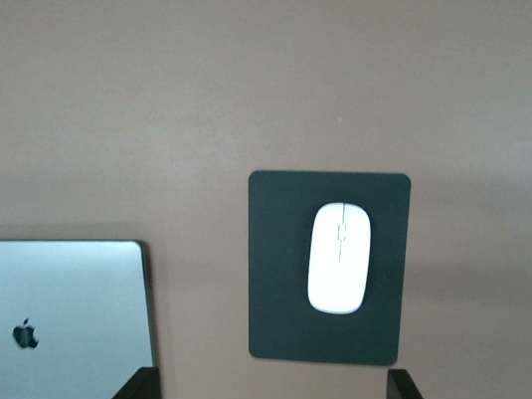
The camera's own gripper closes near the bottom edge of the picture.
How far off are the gripper fingertips from the flat silver closed laptop?
A. 93 centimetres B. 24 centimetres C. 38 centimetres D. 59 centimetres
C
The dark apple-shaped logo — left of the gripper or not?
A. No B. Yes
B
Along the approach direction, how far must the gripper still advance to reach the dark apple-shaped logo?
A. 27 centimetres B. 12 centimetres C. 18 centimetres
A
